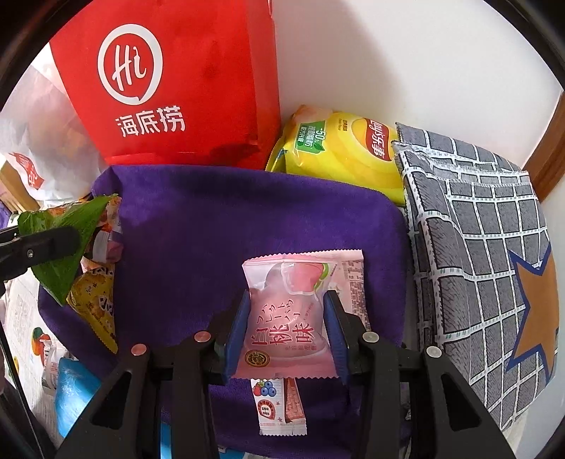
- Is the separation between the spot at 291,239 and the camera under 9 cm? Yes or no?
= No
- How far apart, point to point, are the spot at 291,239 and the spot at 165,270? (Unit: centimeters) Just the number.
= 11.6
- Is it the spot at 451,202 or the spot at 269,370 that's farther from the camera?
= spot at 451,202
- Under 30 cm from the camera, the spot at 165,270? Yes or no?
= Yes
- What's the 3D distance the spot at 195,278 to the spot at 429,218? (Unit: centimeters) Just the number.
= 18.6
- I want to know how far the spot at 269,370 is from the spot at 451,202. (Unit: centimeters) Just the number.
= 21.7
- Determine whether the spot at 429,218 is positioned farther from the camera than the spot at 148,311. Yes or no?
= No
